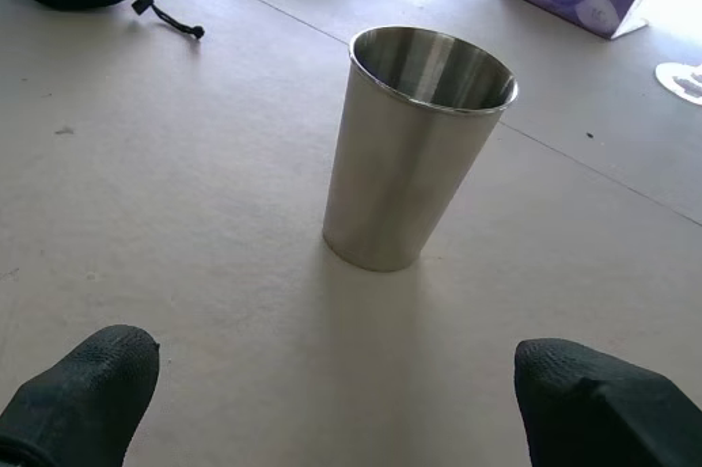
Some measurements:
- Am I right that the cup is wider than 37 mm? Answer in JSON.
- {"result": true}
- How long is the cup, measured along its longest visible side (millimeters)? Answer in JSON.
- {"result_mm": 91}
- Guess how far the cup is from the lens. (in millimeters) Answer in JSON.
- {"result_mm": 184}
